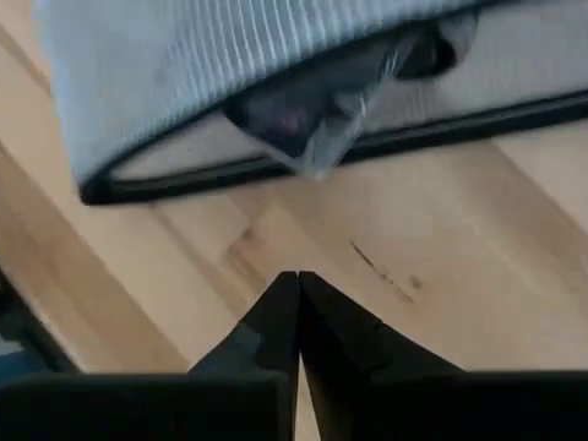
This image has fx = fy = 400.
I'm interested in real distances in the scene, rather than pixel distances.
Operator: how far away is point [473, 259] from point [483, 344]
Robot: 1.5 in
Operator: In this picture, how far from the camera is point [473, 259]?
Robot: 7.1 in
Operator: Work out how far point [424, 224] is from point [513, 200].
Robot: 1.5 in
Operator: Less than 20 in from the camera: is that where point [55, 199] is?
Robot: Yes
